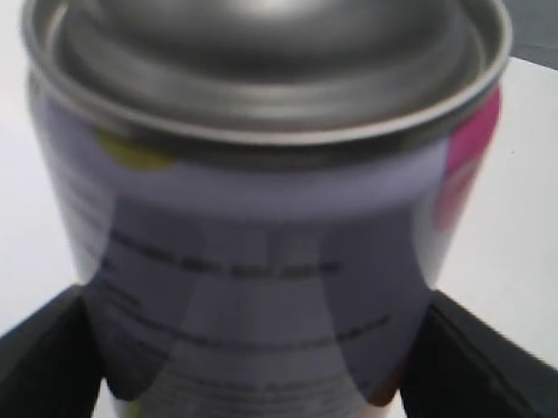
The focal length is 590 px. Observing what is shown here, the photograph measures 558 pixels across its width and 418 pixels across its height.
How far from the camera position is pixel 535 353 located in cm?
27.7

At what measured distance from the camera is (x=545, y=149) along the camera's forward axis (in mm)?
390

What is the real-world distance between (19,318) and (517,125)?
1.069 feet

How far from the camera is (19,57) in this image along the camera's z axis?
0.39m

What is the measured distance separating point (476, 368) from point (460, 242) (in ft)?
0.77

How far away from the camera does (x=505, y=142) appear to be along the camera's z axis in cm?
38.9

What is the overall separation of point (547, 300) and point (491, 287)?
2.7 cm

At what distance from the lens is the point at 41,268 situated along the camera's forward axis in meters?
0.27

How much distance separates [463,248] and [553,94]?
0.19m

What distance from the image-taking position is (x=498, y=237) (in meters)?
0.33

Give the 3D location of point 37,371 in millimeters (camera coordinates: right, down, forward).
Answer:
(-37, 25, 91)

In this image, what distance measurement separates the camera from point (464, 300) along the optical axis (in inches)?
11.52

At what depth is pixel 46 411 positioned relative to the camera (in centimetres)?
9.6

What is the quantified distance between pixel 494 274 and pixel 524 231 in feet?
0.14

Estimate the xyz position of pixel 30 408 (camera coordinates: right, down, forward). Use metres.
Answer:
(-0.038, 0.030, 0.089)

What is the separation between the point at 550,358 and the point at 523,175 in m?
0.13

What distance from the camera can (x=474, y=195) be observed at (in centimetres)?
34.8

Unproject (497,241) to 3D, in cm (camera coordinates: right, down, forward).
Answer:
(11.5, 1.7, 32.4)
